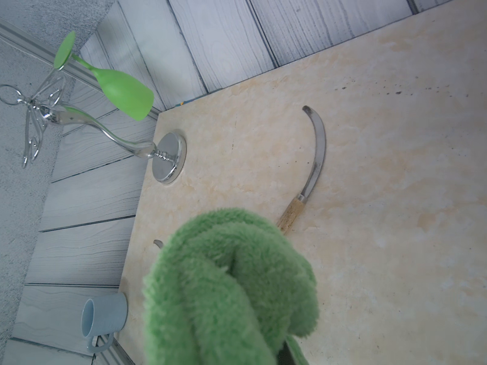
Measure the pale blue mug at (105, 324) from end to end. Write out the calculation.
True size ~ 14.5 cm
Edges: (101, 296), (109, 347)
Size in pixels = sqrt((109 - 101)**2 + (347 - 296)**2) = 52 px
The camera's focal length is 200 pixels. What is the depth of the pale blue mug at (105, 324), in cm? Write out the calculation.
Distance from the camera = focal length * true size / size in pixels = 200 * 14.5 / 52 = 55.8 cm
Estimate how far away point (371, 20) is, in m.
0.322
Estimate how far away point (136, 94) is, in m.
0.465
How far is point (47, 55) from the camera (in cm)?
52.1
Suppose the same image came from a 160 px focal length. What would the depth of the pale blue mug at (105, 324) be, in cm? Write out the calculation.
Distance from the camera = focal length * true size / size in pixels = 160 * 14.5 / 52 = 44.6 cm
